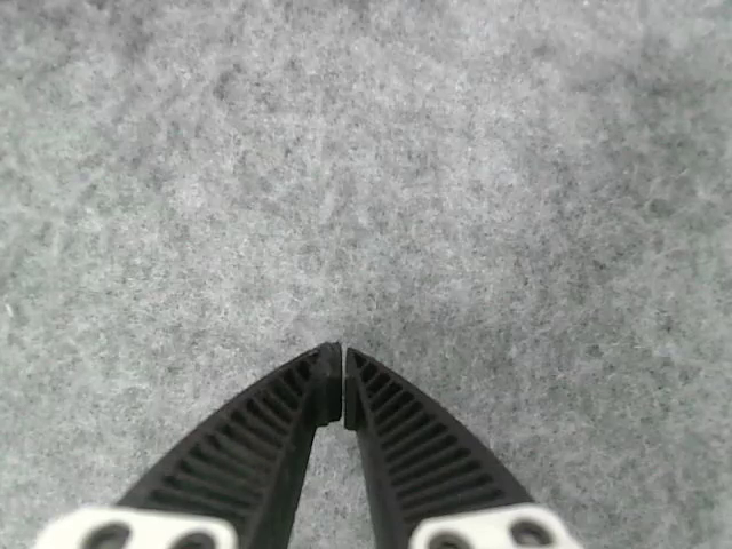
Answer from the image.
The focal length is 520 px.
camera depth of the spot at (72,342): 0.171 meters
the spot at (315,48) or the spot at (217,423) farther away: the spot at (315,48)
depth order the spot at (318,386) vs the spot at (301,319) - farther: the spot at (301,319)
